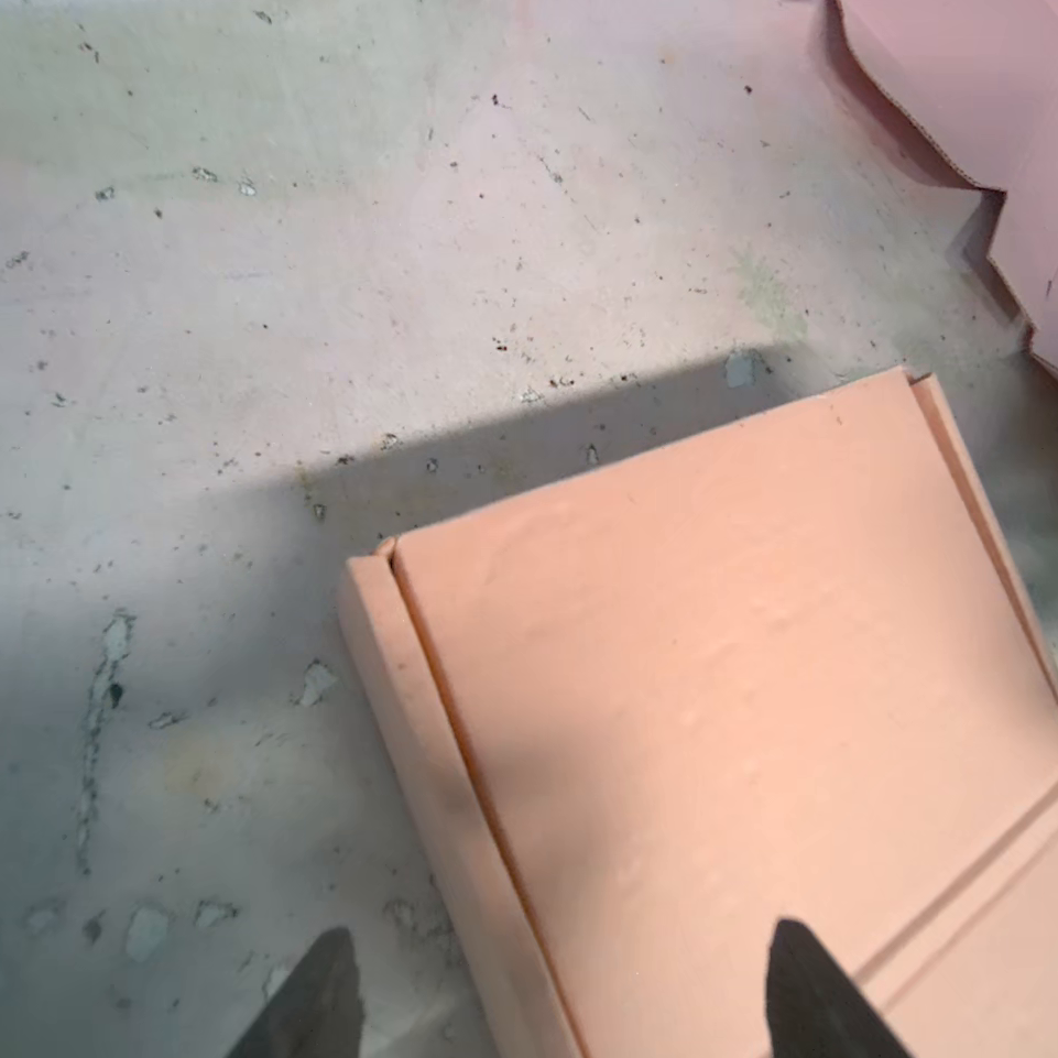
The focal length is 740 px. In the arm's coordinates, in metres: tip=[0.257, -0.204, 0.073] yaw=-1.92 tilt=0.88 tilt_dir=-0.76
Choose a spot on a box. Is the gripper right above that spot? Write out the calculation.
Box: pixel (713, 686)
Where the gripper would land: (481, 931)
Error right in the picture ≈ 0.045 m
Error up in the picture ≈ 0.037 m
Picture right, in the arm's axes = (cos(yaw), sin(yaw)) = (cos(-1.92), sin(-1.92)) = (-0.342, -0.940)
Picture up, in the arm's axes = (-sin(yaw), cos(yaw)) = (0.940, -0.342)
Move = error right × picture right + error up × picture up = 0.045 × (-0.342, -0.940) + 0.037 × (0.940, -0.342) = (0.019, -0.055) m
New position = tip + move = (0.257, -0.204) + (0.019, -0.055) = (0.276, -0.259) m
Distance to move = √(0.019² + (-0.055)²) = 0.058 m
Lined up (within 0.02 m)? 0.058 ≥ 0.02, so no
